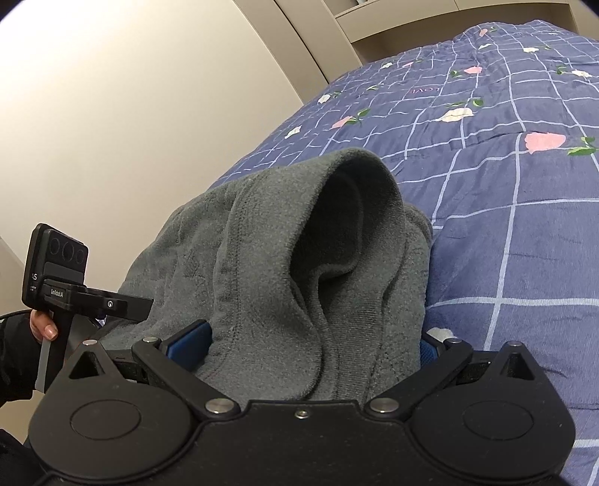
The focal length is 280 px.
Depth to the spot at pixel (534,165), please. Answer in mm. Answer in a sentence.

Looking through the camera, the spot at pixel (534,165) is about 144 mm away.

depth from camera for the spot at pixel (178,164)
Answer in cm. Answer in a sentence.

In camera coordinates, the spot at pixel (178,164) has a depth of 123.0 cm.

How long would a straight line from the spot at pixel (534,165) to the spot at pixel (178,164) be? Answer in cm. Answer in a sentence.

A string stretched from the spot at pixel (534,165) to the spot at pixel (178,164) would measure 140.1 cm.

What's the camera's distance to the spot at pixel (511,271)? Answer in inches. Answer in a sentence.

The distance from the camera to the spot at pixel (511,271) is 4.5 in.

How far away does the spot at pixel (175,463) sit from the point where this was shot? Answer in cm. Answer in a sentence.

From the viewpoint of this photo, the spot at pixel (175,463) is 3.6 cm away.

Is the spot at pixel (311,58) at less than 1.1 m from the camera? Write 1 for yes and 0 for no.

0

